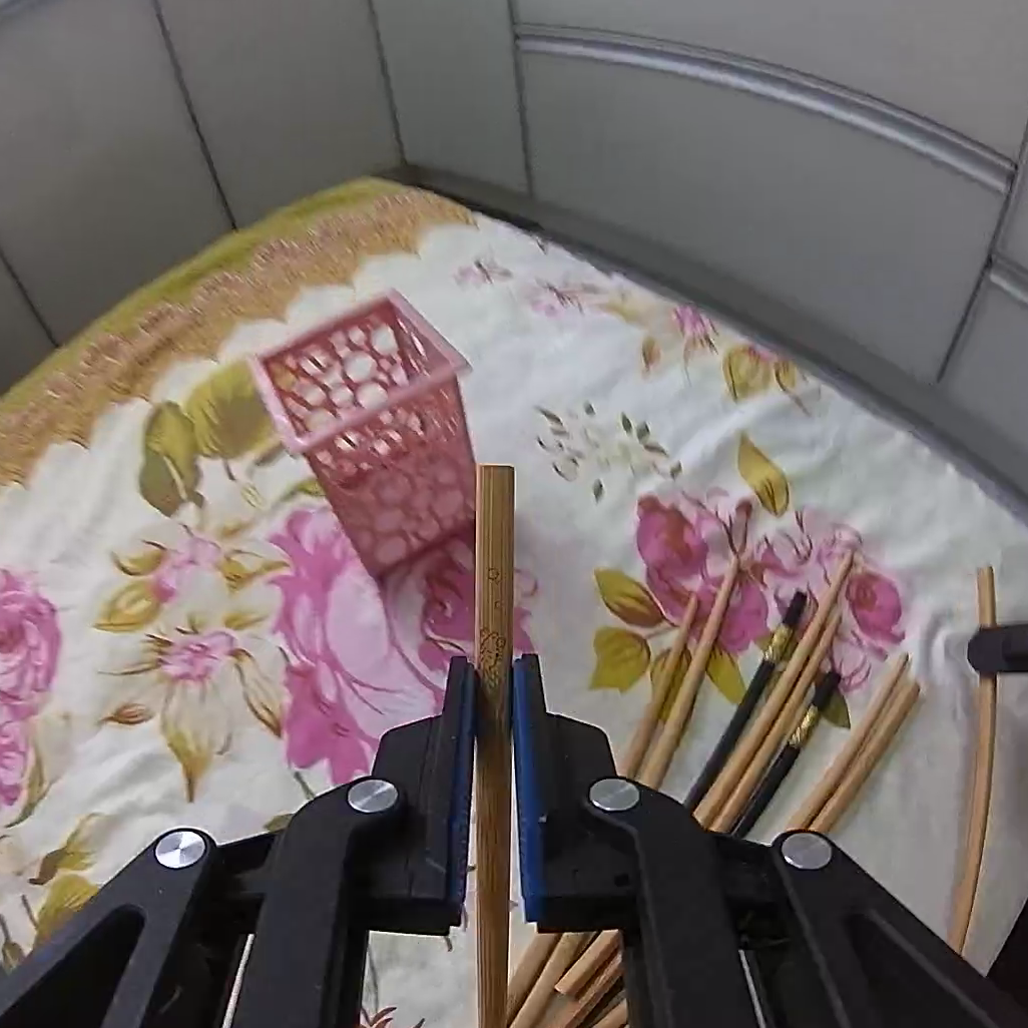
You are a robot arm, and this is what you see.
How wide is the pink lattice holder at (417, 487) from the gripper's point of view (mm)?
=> Roughly 66 millimeters.
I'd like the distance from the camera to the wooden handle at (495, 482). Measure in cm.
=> The wooden handle at (495, 482) sits about 13.1 centimeters away.
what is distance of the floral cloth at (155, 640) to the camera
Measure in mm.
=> About 292 millimeters from the camera.
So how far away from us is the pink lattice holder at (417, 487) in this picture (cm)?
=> Approximately 27.5 centimeters.
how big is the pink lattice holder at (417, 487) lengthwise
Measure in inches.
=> Estimated 4.6 inches.
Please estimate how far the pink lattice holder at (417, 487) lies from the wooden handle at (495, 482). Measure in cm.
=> About 14.9 centimeters, straight-line.
